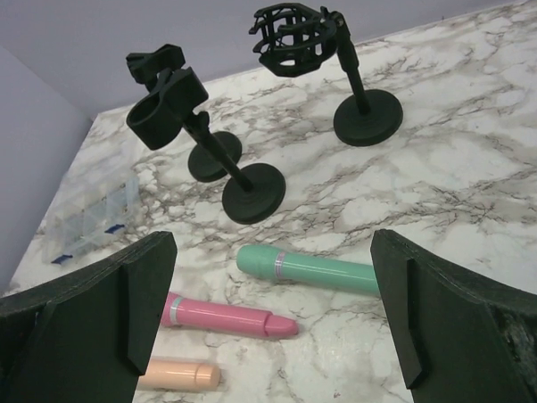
**How far to go forward till I'm level with the teal microphone at 265,262? Answer in a sentence.**
The fingertips would come level with the teal microphone at 265,262 after a forward move of 14.3 centimetres.

**Report fingertip-to-pink microphone at 182,311 range. Answer in a sentence.**
Right now, the pink microphone at 182,311 is 37.0 centimetres from the gripper tips.

**You're trying to reach the teal microphone at 265,262. Move left or right? Answer in a sentence.**
With respect to the fingers, the teal microphone at 265,262 is located on the left.

